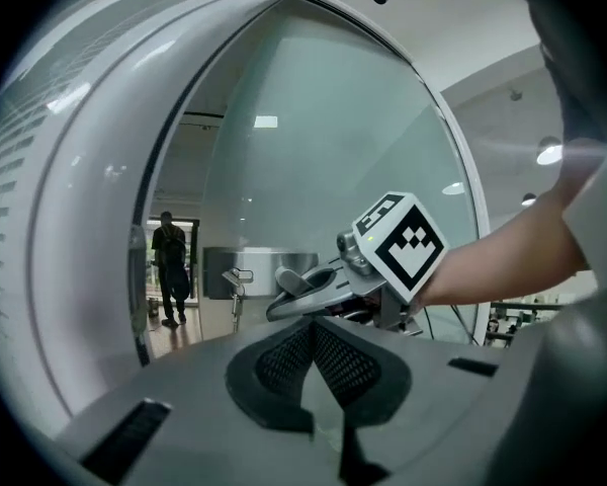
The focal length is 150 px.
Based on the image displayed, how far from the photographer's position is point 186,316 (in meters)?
2.147

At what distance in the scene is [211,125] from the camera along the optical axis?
164.4cm

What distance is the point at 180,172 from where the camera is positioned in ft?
8.395

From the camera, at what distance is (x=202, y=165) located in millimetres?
2744

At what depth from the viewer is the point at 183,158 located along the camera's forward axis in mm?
2565

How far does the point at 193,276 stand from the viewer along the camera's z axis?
2.944 m

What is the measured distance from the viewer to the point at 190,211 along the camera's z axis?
2.860 m

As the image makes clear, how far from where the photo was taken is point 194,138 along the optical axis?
2.346 m

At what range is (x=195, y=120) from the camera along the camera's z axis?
4.968 feet
